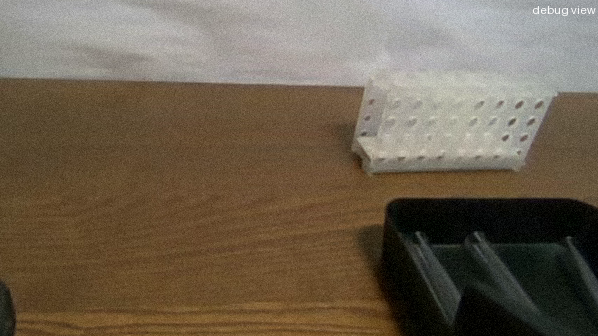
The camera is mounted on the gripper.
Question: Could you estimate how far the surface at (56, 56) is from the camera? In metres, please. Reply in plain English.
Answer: The estimated depth of the surface at (56, 56) from the camera is 0.555 metres.

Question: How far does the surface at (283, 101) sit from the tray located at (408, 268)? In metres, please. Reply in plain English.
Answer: The 3D distance between the tray located at (408, 268) and the surface at (283, 101) comes to 0.326 metres.

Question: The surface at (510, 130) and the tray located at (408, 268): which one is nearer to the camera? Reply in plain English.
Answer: Checking the surface at (510, 130) against the tray located at (408, 268), the one with less depth is the tray located at (408, 268).

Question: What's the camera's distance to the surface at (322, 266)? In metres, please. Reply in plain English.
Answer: From the viewpoint of this photo, the surface at (322, 266) is 0.359 metres away.

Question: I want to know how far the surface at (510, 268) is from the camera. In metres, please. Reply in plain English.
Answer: The range from the camera to the surface at (510, 268) is 0.387 metres.

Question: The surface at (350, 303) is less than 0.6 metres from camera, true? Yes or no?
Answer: yes

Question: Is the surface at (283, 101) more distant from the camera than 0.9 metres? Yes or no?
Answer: no

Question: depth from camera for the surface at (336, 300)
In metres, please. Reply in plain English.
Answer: The distance from the camera to the surface at (336, 300) is 0.333 metres.

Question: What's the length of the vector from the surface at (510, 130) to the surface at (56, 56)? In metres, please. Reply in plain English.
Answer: From the surface at (510, 130) to the surface at (56, 56) it is 0.548 metres.

